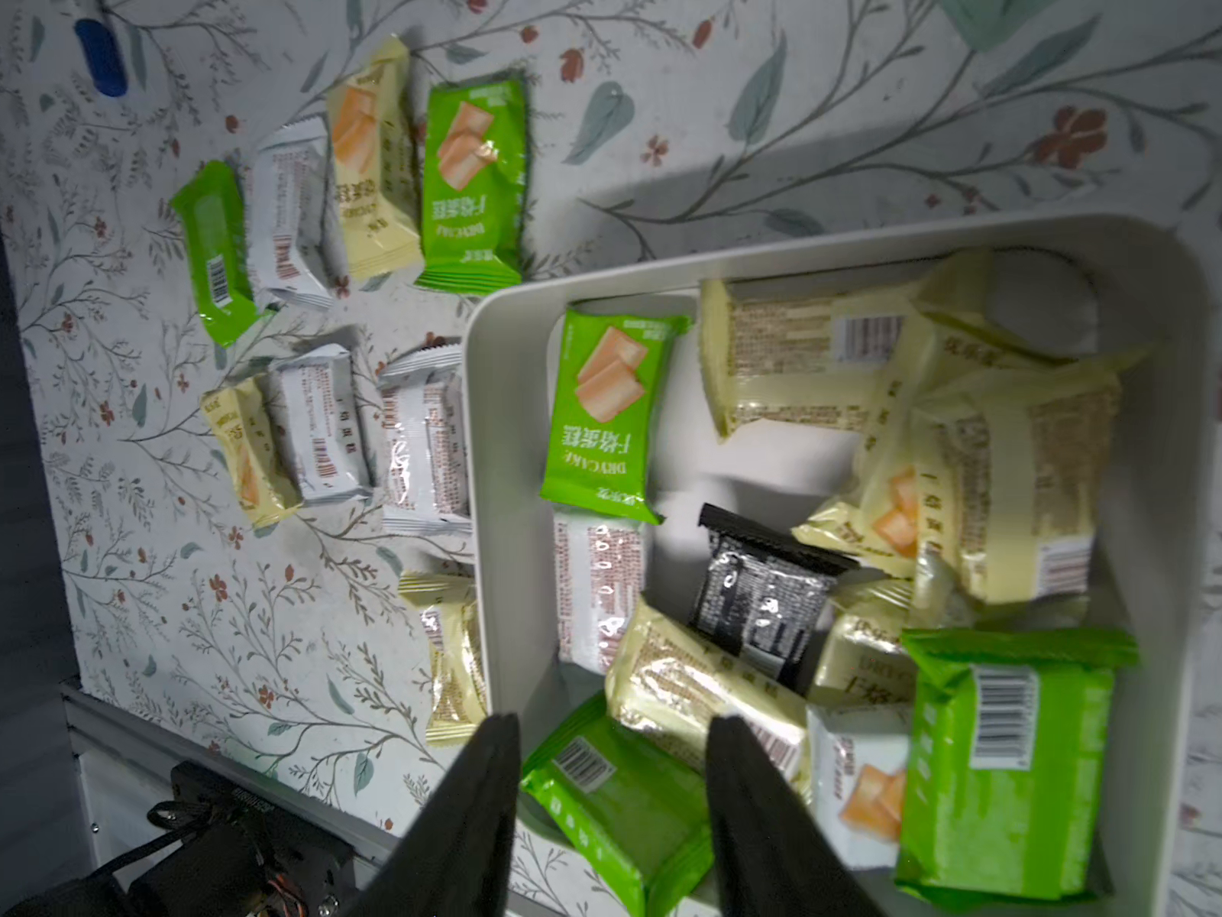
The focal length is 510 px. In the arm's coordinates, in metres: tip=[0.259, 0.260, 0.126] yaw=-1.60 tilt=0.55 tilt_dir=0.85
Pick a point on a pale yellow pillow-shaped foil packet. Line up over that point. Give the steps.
Pale yellow pillow-shaped foil packet: at (366, 100)
Going straight down, the gripper lands at: (734, 574)
Offset right in the image ~ -0.168 m
Offset up in the image ~ 0.176 m
Image right, in the arm's axes = (cos(yaw), sin(yaw)) = (cos(-1.60), sin(-1.60)) = (-0.029, -1.000)
Image up, in the arm's axes = (-sin(yaw), cos(yaw)) = (1.000, -0.029)
Move = offset right * image right + offset up * image up = -0.168 * (-0.029, -1.000) + 0.176 * (1.000, -0.029) = (0.181, 0.163) m
Target = tip + move = (0.259, 0.260) + (0.181, 0.163) = (0.440, 0.423) m
Length of the move = sqrt(0.181**2 + 0.163**2) = 0.244 m
Lined up already (within 0.02 m)? 0.244 >= 0.02, so no
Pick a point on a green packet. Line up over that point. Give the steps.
Green packet: at (621, 797)
Going straight down, the gripper lands at: (734, 574)
Offset right in the image ~ -0.030 m
Offset up in the image ~ -0.069 m
Image right, in the arm's axes = (cos(yaw), sin(yaw)) = (cos(-1.60), sin(-1.60)) = (-0.029, -1.000)
Image up, in the arm's axes = (-sin(yaw), cos(yaw)) = (1.000, -0.029)
Move = offset right * image right + offset up * image up = -0.030 * (-0.029, -1.000) + (-0.069) * (1.000, -0.029) = (-0.068, 0.032) m
Target = tip + move = (0.259, 0.260) + (-0.068, 0.032) = (0.191, 0.292) m
Length of the move = sqrt((-0.068)**2 + 0.032**2) = 0.075 m
Lined up already (within 0.02 m)? 0.075 >= 0.02, so no
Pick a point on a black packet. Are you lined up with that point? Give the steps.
Black packet: at (769, 578)
Going straight down, the gripper lands at: (734, 574)
Offset right in the image ~ 0.012 m
Offset up in the image ~ 0.001 m
Image right, in the arm's axes = (cos(yaw), sin(yaw)) = (cos(-1.60), sin(-1.60)) = (-0.029, -1.000)
Image up, in the arm's axes = (-sin(yaw), cos(yaw)) = (1.000, -0.029)
Move = offset right * image right + offset up * image up = 0.012 * (-0.029, -1.000) + 0.001 * (1.000, -0.029) = (0.001, -0.012) m
Target = tip + move = (0.259, 0.260) + (0.001, -0.012) = (0.260, 0.248) m
Length of the move = sqrt(0.001**2 + (-0.012)**2) = 0.012 m
Lined up (within 0.02 m)? 0.012 < 0.02, so yes
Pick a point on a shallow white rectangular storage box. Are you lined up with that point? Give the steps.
Shallow white rectangular storage box: at (1140, 300)
Going straight down, the gripper lands at: (734, 574)
Offset right in the image ~ 0.097 m
Offset up in the image ~ 0.081 m
Image right, in the arm's axes = (cos(yaw), sin(yaw)) = (cos(-1.60), sin(-1.60)) = (-0.029, -1.000)
Image up, in the arm's axes = (-sin(yaw), cos(yaw)) = (1.000, -0.029)
Move = offset right * image right + offset up * image up = 0.097 * (-0.029, -1.000) + 0.081 * (1.000, -0.029) = (0.078, -0.099) m
Target = tip + move = (0.259, 0.260) + (0.078, -0.099) = (0.337, 0.161) m
Length of the move = sqrt(0.078**2 + (-0.099)**2) = 0.126 m
Lined up (within 0.02 m)? 0.126 >= 0.02, so no
